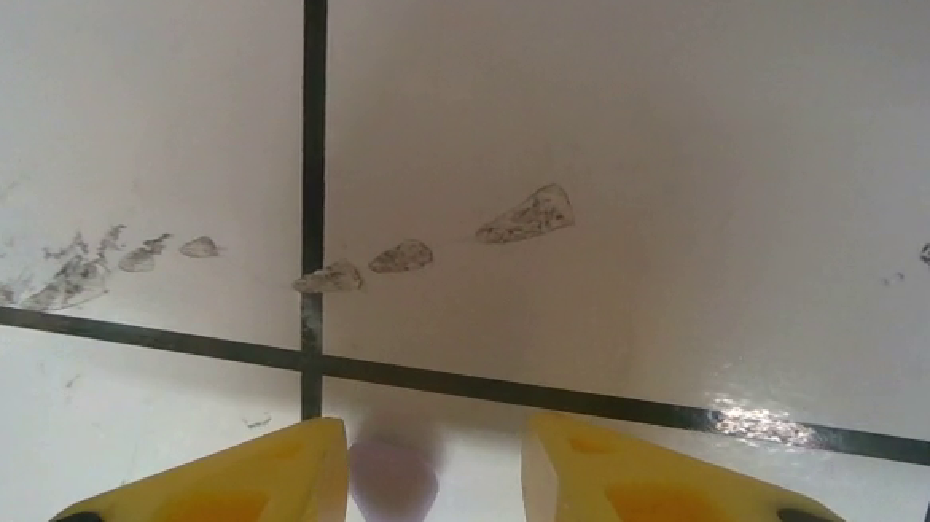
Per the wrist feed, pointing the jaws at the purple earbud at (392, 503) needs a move down.
